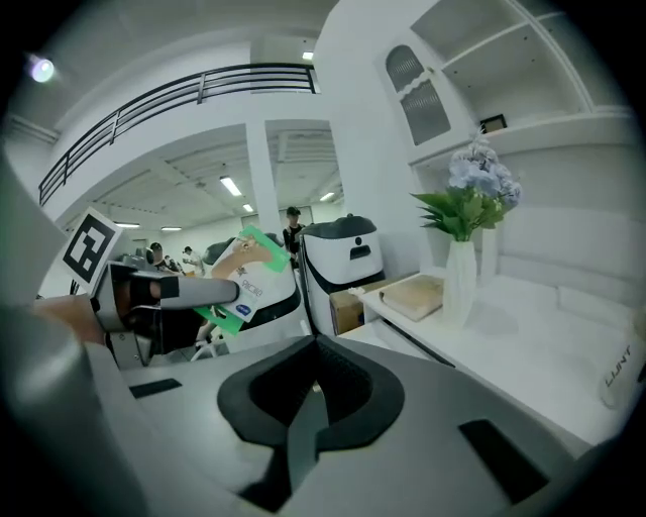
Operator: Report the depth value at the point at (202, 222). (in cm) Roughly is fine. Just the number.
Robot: 350
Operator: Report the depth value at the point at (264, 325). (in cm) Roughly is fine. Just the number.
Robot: 80
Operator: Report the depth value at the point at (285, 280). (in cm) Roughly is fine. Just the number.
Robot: 90
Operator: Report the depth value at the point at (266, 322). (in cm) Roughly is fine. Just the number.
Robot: 80
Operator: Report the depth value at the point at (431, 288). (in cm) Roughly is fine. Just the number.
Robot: 42
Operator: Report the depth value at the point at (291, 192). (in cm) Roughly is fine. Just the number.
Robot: 374
